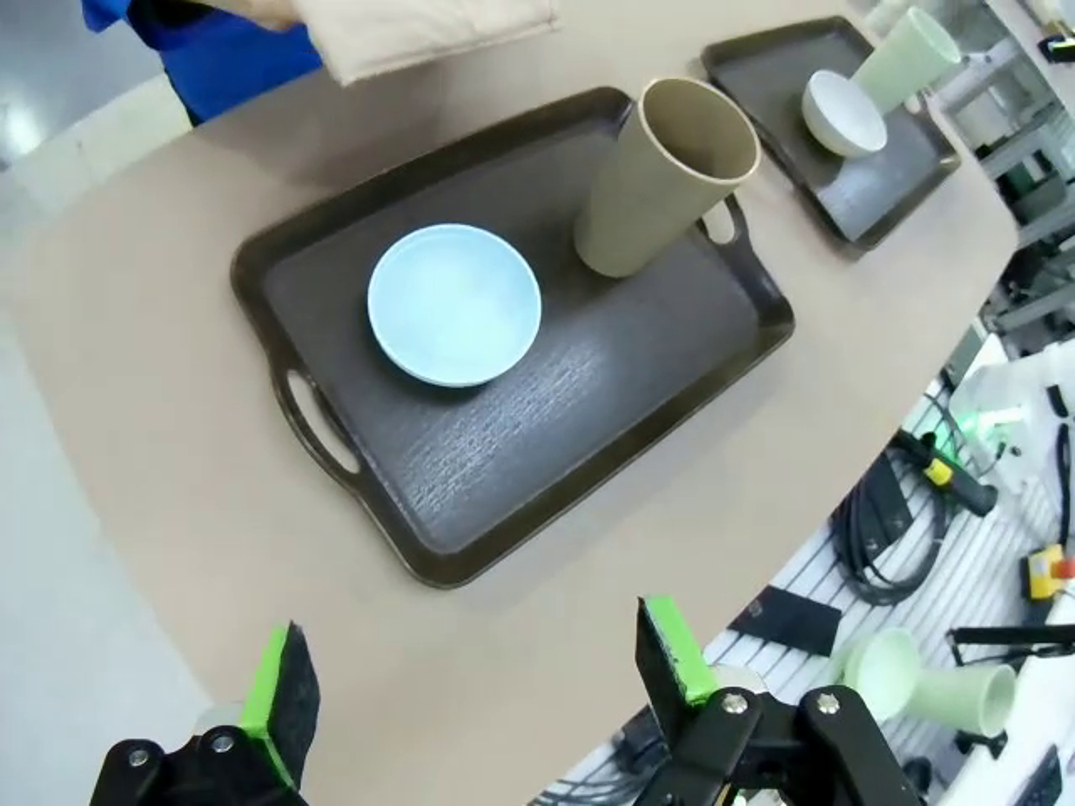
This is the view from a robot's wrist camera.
- I need the width of the pale blue bowl. A rough figure will do.
- about 0.12 m
- how far away is the folded beige mat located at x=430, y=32 from the camera in this shot
A rough figure will do.
- about 0.33 m
